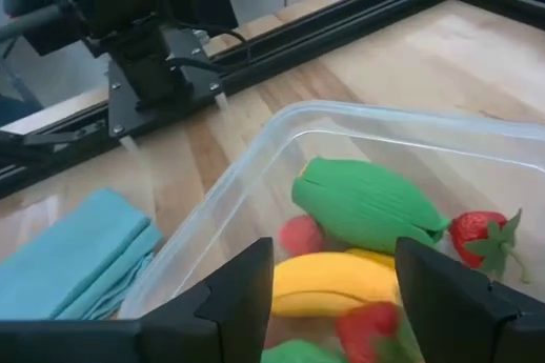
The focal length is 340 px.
[request] How far are the fingers' ends from the strawberry at (481, 229)? (in cm) Number only.
[reply] 10.6
